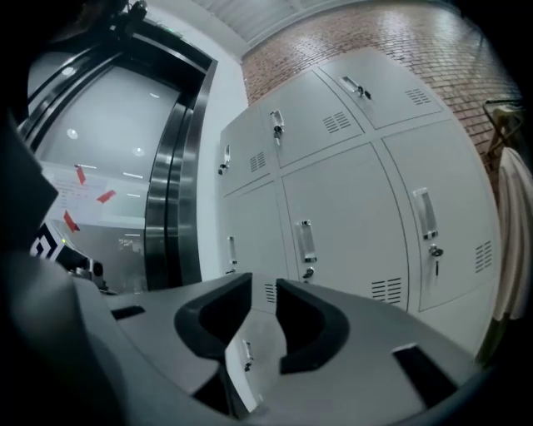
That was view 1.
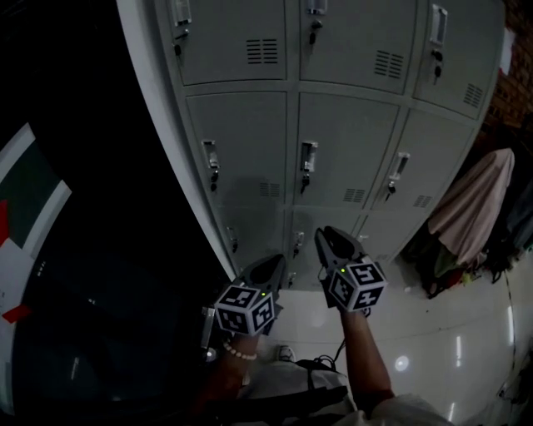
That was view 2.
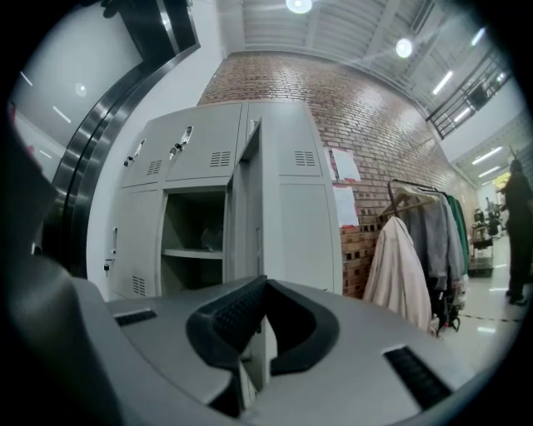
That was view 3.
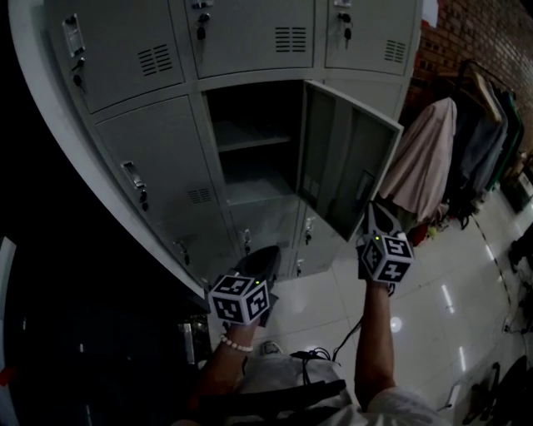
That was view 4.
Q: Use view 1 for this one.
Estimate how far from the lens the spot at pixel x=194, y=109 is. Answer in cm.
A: Approximately 54.4 centimeters
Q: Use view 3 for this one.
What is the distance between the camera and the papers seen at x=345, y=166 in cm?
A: Approximately 88.8 centimeters
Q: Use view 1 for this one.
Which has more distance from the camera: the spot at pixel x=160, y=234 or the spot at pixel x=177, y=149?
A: The spot at pixel x=177, y=149
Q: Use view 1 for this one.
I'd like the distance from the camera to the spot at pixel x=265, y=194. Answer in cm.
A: Approximately 40.0 centimeters
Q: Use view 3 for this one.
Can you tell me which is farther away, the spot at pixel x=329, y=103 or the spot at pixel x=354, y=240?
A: The spot at pixel x=329, y=103
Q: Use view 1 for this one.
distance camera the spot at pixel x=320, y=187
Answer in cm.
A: Approximately 29.9 centimeters
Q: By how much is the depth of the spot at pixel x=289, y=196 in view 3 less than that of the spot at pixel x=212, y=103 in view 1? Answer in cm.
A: 35.4 centimeters
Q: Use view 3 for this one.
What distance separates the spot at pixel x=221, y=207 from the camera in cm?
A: Approximately 55.5 centimeters
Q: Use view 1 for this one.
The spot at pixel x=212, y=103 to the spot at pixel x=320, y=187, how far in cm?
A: Approximately 100.3 centimeters
